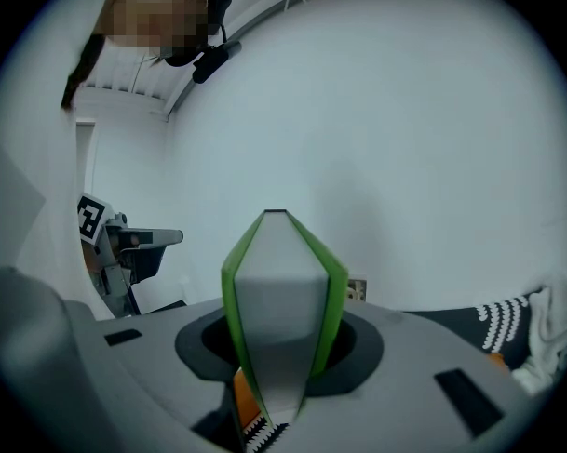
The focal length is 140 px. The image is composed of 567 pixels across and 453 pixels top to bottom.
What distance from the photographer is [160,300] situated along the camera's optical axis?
51.57 inches

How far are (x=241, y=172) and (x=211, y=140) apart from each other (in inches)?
18.35

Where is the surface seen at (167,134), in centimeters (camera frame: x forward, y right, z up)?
(145.7, -167.1, 134.9)

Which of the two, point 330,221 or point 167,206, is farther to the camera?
point 167,206

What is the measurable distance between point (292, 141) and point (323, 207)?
30.9cm

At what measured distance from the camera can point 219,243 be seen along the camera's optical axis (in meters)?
0.91

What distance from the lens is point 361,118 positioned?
0.39m

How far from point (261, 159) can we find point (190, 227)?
992 mm

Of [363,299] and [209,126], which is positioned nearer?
[363,299]

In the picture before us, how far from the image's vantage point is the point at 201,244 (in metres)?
1.08

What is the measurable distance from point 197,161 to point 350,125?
1.13 metres

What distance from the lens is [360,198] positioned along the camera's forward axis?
0.43 meters

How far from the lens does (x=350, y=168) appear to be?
1.442 feet

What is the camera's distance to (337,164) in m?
0.46

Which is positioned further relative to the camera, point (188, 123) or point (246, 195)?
point (188, 123)

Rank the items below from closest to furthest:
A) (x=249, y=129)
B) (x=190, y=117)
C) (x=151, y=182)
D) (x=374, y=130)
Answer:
1. (x=374, y=130)
2. (x=249, y=129)
3. (x=190, y=117)
4. (x=151, y=182)

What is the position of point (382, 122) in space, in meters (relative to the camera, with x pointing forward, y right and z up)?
(0.355, 0.333, 0.350)

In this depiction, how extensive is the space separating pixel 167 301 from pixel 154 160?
6.223ft

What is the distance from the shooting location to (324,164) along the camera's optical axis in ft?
1.60

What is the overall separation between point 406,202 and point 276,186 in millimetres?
491

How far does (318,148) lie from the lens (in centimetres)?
48.8

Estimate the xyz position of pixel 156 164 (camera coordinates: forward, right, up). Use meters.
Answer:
(1.405, -1.695, 0.851)

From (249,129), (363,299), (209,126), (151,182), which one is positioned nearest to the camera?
(363,299)
